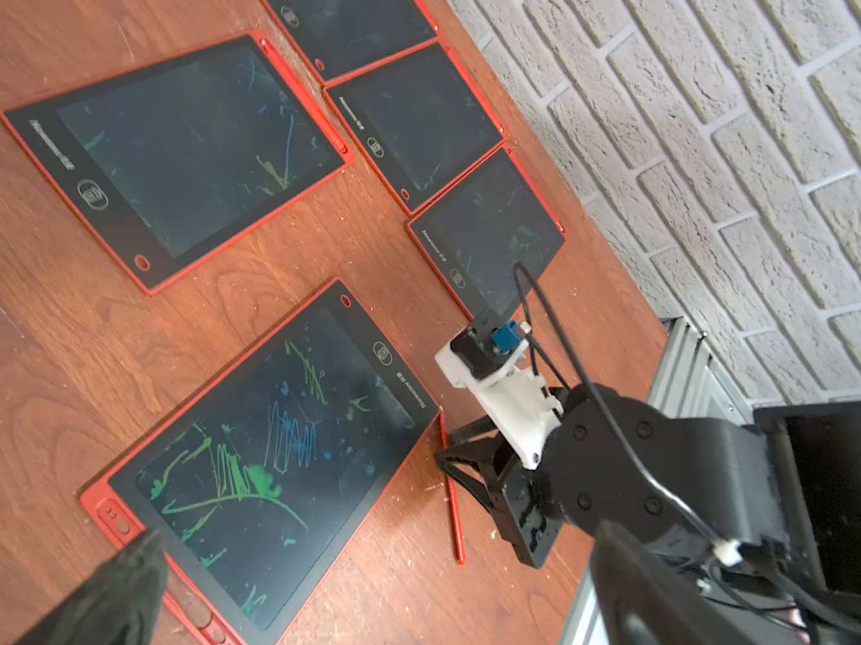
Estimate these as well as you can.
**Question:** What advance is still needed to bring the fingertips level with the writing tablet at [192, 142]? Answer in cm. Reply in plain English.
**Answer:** Along the tool axis, the writing tablet at [192, 142] sits beyond the tool tip by 28.7 cm.

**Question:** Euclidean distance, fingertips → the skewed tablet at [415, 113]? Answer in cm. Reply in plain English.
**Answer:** The skewed tablet at [415, 113] sits 44.5 cm from the gripper's fingertips.

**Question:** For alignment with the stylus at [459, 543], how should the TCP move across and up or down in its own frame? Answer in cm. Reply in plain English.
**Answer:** In the gripper's frame, pointing the fingers straight at the stylus at [459, 543] calls for a shift of 6.1 cm to the right and 23.7 cm down.

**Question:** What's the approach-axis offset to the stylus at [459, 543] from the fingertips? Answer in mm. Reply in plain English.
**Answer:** The approach depth from the fingertips to the stylus at [459, 543] is about 164 mm.

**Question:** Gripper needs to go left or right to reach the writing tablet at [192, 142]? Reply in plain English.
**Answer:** With the gripper as reference, the writing tablet at [192, 142] sits to the left.

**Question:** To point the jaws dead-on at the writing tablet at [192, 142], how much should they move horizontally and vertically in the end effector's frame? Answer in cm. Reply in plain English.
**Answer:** In the end effector's frame, pointing the fingers straight at the writing tablet at [192, 142] calls for a shift of 14.7 cm to the left and 3.4 cm up.

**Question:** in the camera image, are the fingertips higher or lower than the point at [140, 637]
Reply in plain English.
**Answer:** The fingertips are higher in the camera image.

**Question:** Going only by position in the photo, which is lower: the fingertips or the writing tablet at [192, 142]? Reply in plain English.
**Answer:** The fingertips are lower in the photo.

